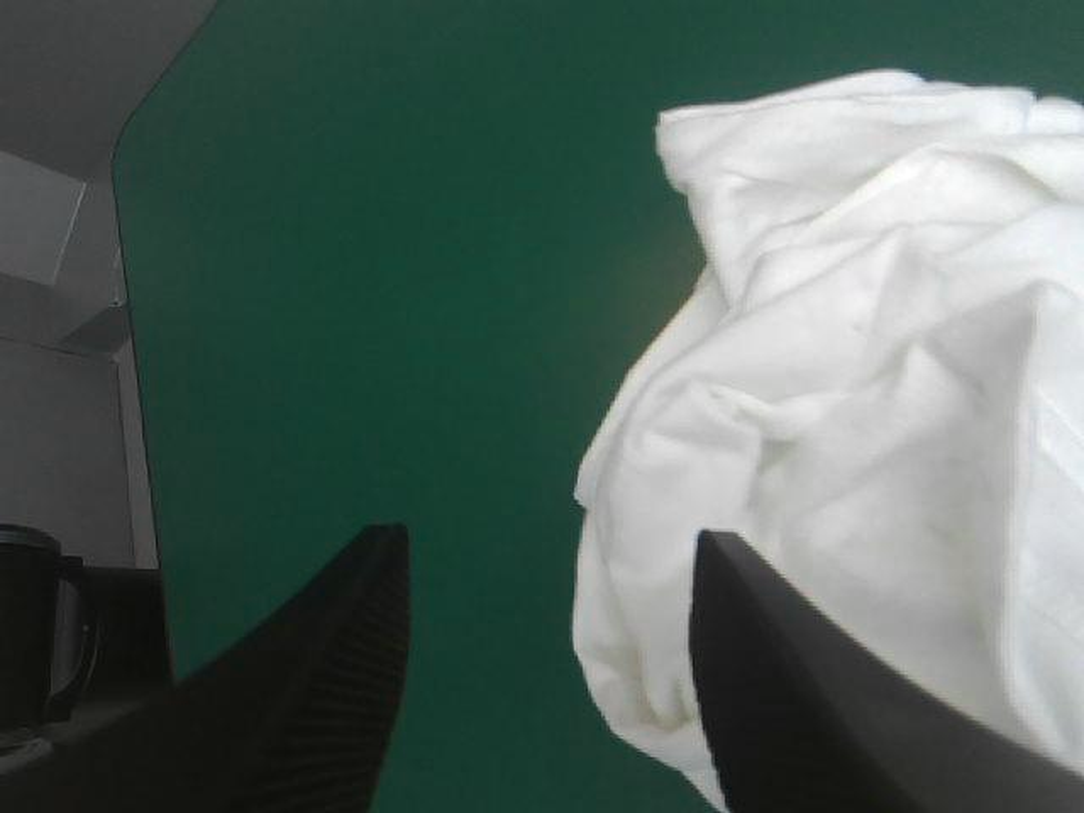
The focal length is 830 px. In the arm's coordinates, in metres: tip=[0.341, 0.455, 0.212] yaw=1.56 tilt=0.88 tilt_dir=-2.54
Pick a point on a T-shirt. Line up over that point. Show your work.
T-shirt: pixel (846, 371)
Going straight down, the gripper lands at: (811, 616)
Error right in the image ≈ 0.018 m
Error up in the image ≈ 0.059 m
Image right, in the arm's axes = (cos(yaw), sin(yaw)) = (cos(1.56), sin(1.56)) = (0.011, 1.000)
Image up, in the arm's axes = (-sin(yaw), cos(yaw)) = (-1.000, 0.011)
Move = error right · image right + error up · image up = 0.018 · (0.011, 1.000) + 0.059 · (-1.000, 0.011) = (-0.059, 0.019) m
New position = tip + move = (0.341, 0.455) + (-0.059, 0.019) = (0.282, 0.474) m
Distance to move = √((-0.059)² + 0.019²) = 0.062 m
Lined up before the move (within 0.02 m)? 0.062 ≥ 0.02, so no
